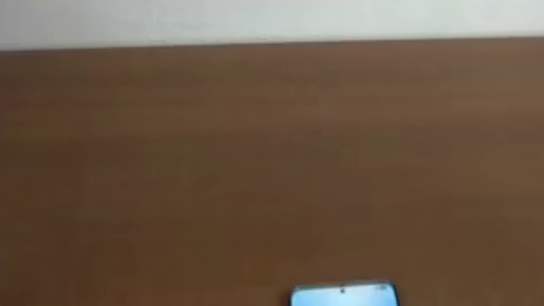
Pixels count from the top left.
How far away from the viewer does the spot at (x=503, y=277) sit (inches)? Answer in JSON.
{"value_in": 15.7}

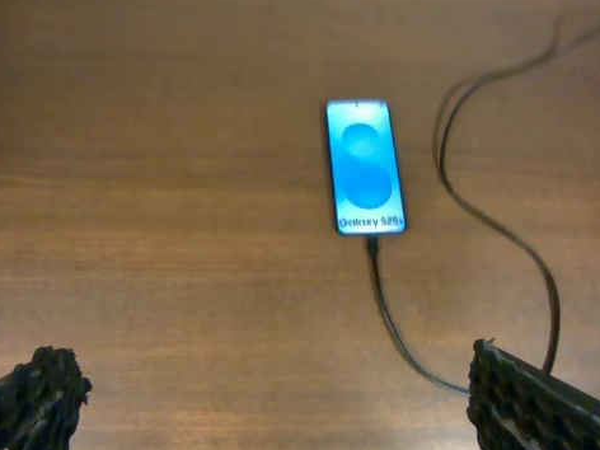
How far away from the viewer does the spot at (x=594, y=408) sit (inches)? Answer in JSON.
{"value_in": 2.6}

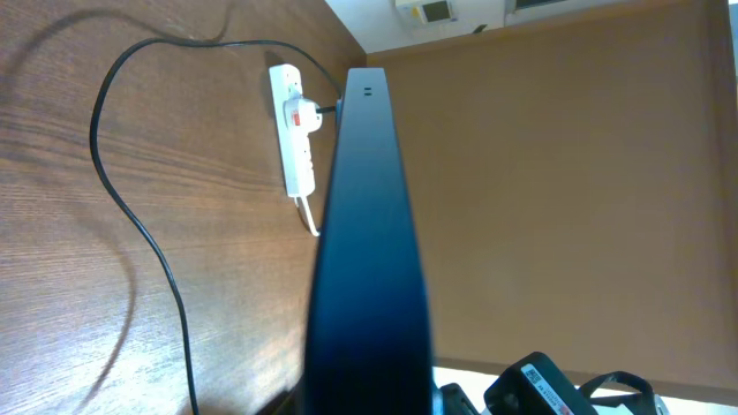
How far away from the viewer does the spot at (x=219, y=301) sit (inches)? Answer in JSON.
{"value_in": 17.6}

